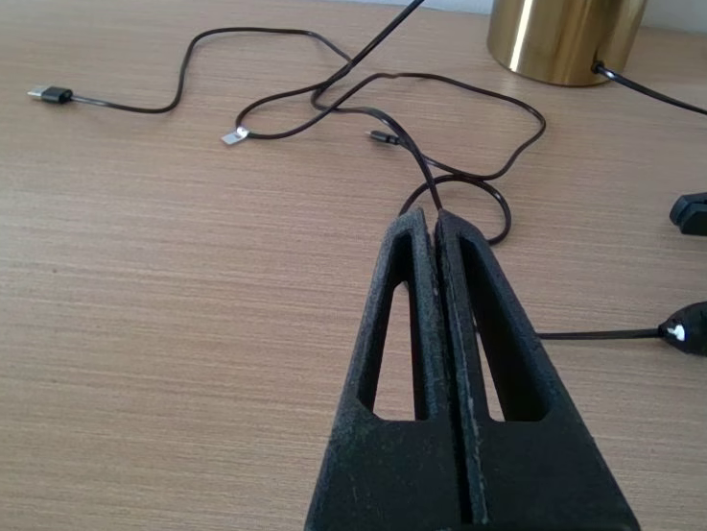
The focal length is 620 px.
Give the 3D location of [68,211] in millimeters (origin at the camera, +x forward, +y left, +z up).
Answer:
(385, 174, 33)

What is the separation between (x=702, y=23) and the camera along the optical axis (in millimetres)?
560

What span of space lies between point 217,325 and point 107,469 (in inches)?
3.43

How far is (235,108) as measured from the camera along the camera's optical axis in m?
0.46

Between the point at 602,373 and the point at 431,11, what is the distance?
1.279ft

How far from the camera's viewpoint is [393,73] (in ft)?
1.64

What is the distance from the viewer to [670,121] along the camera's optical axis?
471 millimetres

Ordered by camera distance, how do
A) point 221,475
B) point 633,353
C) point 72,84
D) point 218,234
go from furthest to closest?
point 72,84
point 218,234
point 633,353
point 221,475

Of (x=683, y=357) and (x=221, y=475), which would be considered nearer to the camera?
(x=221, y=475)

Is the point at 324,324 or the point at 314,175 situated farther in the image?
the point at 314,175

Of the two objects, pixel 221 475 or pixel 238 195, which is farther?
pixel 238 195

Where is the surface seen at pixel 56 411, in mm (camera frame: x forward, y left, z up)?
(299, 141, -69)

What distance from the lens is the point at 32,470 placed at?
11.07 inches

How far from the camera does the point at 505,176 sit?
42.1 centimetres

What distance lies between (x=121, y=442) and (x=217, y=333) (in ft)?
0.23

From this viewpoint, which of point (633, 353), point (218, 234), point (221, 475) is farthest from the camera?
point (218, 234)

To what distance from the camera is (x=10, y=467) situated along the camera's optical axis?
28.2 centimetres

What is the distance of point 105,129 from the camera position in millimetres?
439

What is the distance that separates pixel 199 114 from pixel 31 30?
7.52 inches

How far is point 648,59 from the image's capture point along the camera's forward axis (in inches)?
20.80

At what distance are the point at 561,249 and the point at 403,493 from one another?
0.33 meters

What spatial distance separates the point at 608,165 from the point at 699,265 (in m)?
0.10

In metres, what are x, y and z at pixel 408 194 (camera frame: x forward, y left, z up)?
(0.405, -0.036, 0.047)
